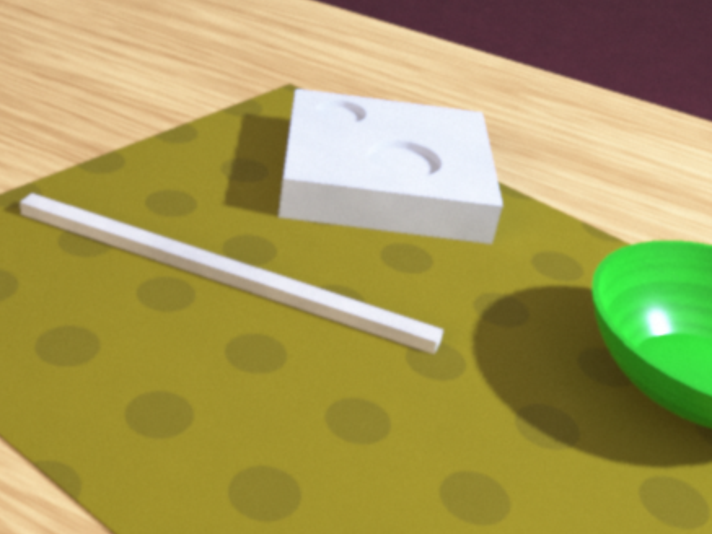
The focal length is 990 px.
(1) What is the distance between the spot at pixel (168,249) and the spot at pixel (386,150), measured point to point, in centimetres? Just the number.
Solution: 14.7
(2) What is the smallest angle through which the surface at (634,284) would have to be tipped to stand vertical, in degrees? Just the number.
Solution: 33
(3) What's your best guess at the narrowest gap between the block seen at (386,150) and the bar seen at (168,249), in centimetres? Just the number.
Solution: 5.7
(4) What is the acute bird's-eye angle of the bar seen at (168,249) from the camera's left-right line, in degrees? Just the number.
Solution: 19
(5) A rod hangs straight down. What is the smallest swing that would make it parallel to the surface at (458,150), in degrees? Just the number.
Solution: 90
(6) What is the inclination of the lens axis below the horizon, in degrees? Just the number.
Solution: 34
